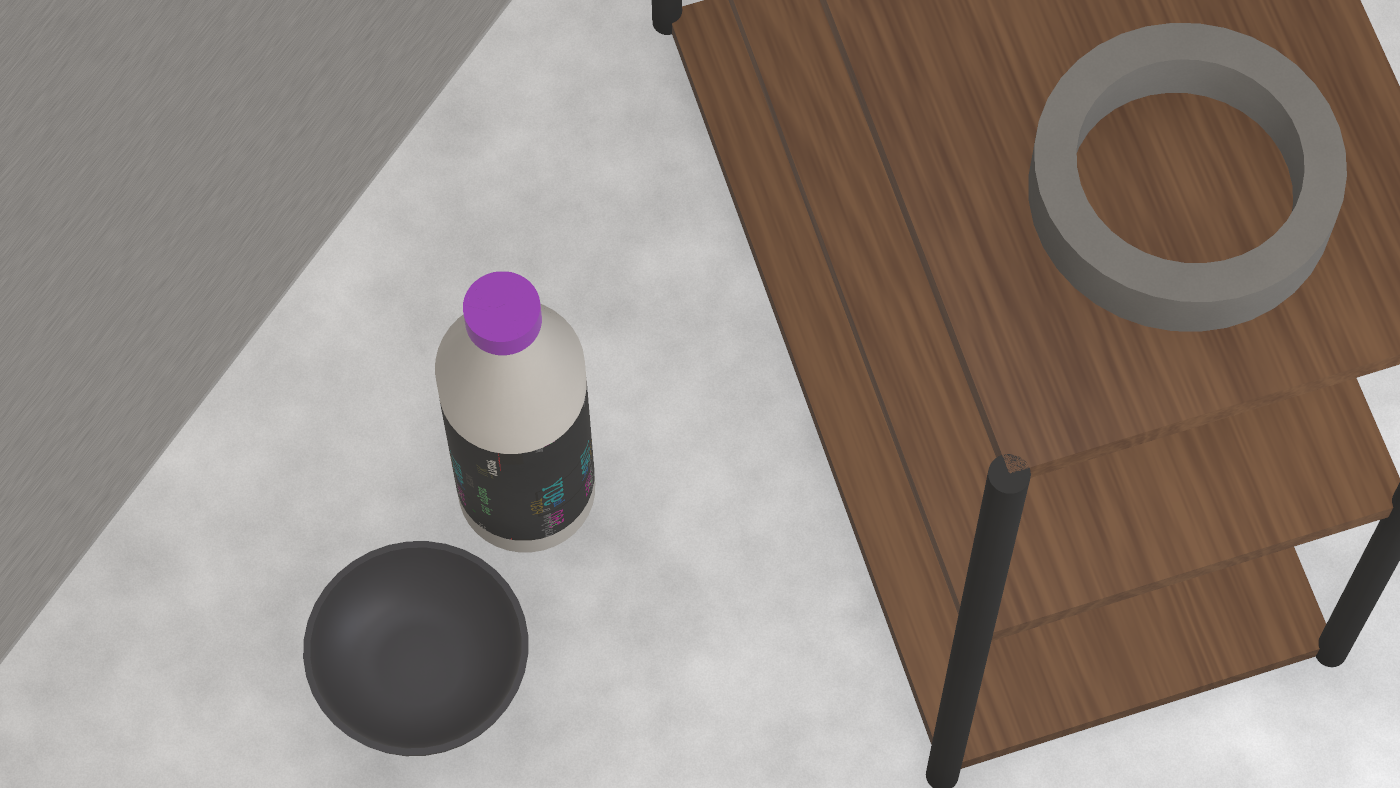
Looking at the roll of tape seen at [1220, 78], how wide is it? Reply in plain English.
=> Something like 0.10 metres.
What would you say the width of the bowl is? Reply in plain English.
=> 0.09 metres or so.
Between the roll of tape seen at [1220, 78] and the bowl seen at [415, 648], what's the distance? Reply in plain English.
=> 0.48 metres
